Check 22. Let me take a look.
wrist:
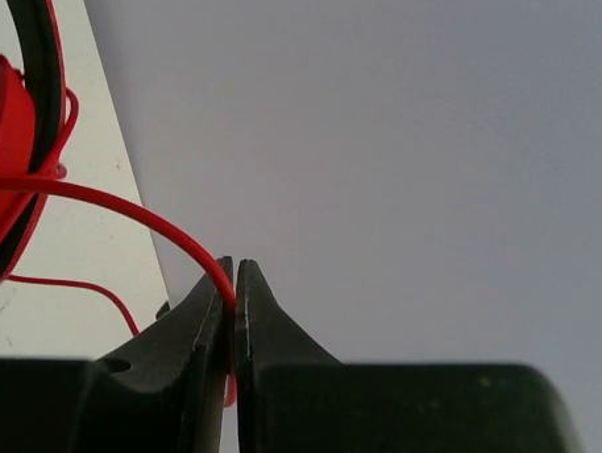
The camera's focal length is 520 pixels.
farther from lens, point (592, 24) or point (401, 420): point (592, 24)
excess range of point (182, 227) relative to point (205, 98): 3.9in
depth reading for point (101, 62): 21.2in
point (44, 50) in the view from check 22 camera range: 6.8in
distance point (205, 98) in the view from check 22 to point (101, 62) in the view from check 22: 4.9in
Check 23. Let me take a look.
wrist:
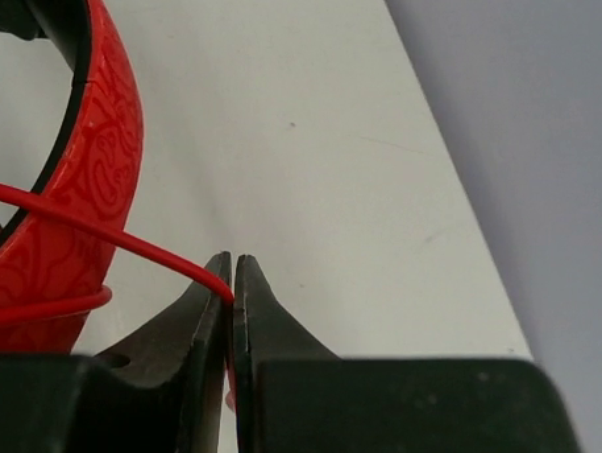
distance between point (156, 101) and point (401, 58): 10.7in
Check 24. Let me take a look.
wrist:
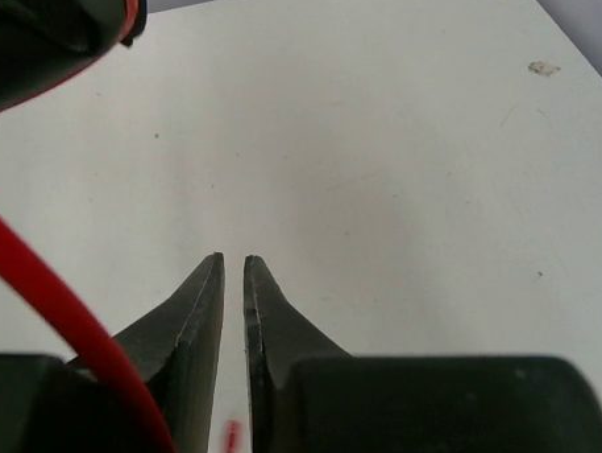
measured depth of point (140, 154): 22.1in
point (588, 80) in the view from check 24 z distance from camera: 22.7in
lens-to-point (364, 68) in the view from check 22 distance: 18.9in
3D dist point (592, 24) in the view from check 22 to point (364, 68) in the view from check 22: 7.1in
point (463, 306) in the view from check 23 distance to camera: 19.9in
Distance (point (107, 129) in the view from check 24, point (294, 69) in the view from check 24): 9.2in
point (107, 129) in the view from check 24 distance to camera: 23.1in
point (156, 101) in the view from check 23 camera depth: 17.5in
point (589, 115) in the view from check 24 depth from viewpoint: 21.6in
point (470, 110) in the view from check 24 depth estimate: 22.2in
